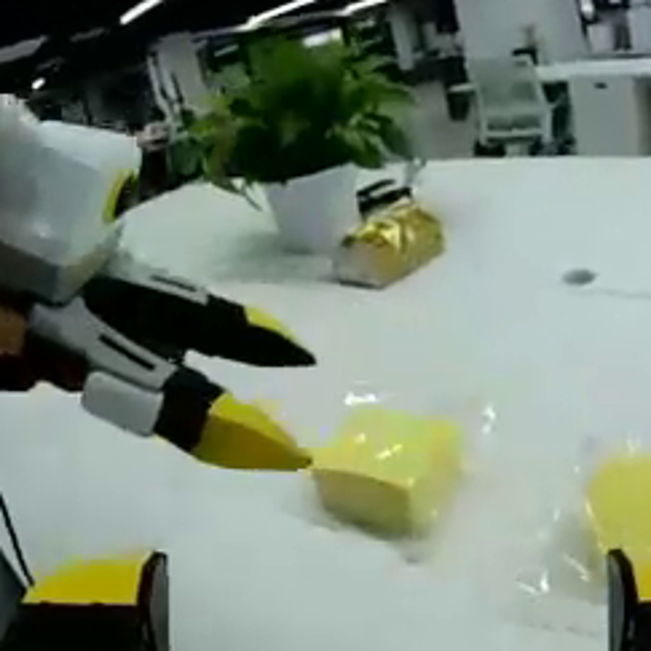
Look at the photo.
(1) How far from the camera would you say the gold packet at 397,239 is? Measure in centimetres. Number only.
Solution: 72.5
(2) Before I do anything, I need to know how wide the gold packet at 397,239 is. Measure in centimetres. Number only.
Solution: 8.8
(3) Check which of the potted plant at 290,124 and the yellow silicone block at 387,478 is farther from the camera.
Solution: potted plant
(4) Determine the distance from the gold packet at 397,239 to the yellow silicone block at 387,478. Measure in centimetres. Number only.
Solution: 43.0
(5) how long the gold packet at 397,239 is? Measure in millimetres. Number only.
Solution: 158
